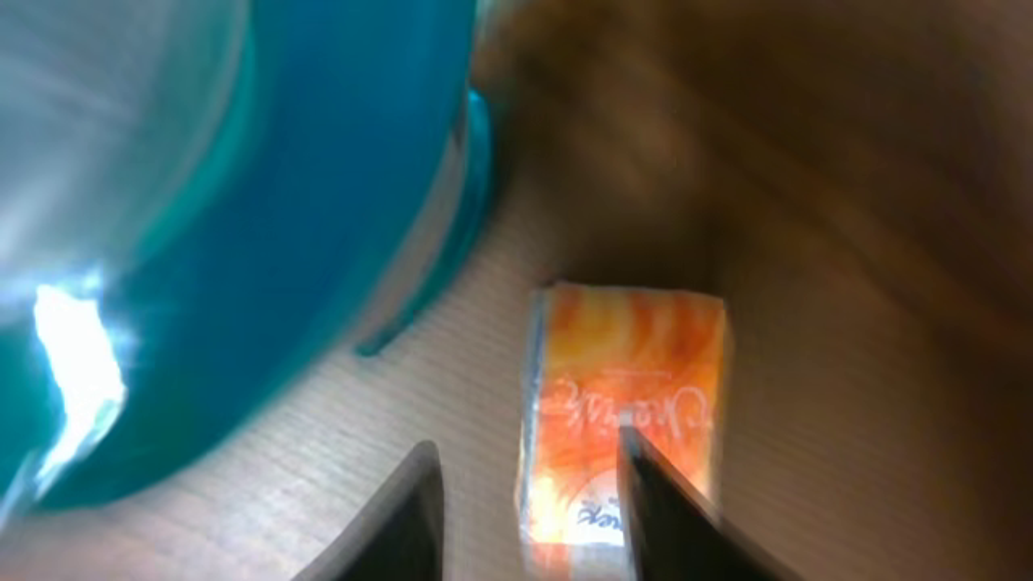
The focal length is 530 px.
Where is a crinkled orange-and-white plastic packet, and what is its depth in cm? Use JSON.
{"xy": [625, 360], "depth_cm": 14.3}
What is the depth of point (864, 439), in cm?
17.6
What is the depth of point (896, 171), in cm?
17.3
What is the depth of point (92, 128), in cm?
16.0
